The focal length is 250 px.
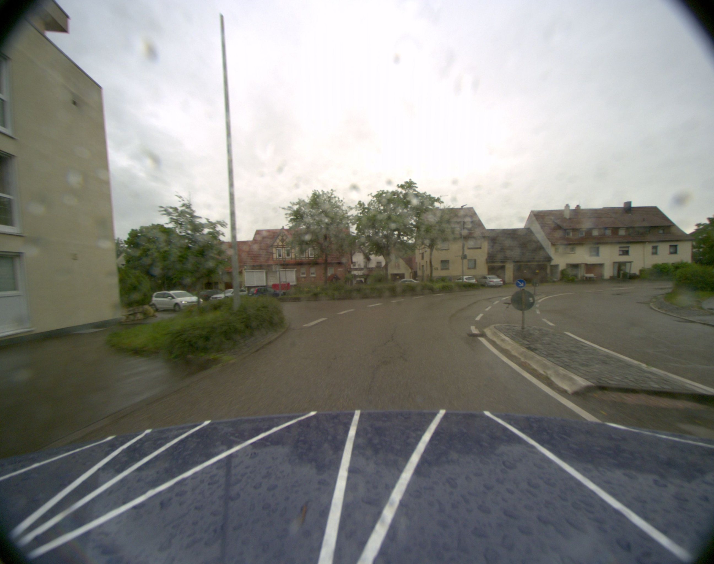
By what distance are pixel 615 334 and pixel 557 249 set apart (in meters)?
34.2

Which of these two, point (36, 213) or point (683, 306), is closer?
point (36, 213)

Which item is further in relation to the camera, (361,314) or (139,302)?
(139,302)

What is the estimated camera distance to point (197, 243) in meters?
9.06

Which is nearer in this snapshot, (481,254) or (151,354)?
(151,354)

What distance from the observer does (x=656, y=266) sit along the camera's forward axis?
3136 centimetres

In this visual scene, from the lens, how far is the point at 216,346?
517 cm

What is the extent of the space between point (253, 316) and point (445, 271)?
3348 cm

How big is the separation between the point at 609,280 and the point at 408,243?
2858cm

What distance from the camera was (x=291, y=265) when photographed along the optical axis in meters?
37.3

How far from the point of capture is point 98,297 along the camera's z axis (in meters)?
9.87

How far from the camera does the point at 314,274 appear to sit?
37341mm

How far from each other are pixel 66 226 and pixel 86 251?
41.8 inches

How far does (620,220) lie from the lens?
3626 centimetres

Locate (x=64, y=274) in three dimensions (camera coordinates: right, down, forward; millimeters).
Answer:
(-9978, -364, 8497)

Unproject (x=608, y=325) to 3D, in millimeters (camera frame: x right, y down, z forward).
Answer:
(8999, 1479, 9035)

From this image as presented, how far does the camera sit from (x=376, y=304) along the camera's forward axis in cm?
1543

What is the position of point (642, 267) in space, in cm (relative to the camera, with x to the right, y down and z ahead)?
(3910, -242, 3455)

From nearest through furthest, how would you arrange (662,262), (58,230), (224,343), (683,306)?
1. (224,343)
2. (58,230)
3. (683,306)
4. (662,262)

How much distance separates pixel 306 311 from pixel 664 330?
14.2 meters

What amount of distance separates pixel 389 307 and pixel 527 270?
3063 centimetres

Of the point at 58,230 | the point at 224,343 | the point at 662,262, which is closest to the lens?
the point at 224,343

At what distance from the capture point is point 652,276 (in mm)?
31928
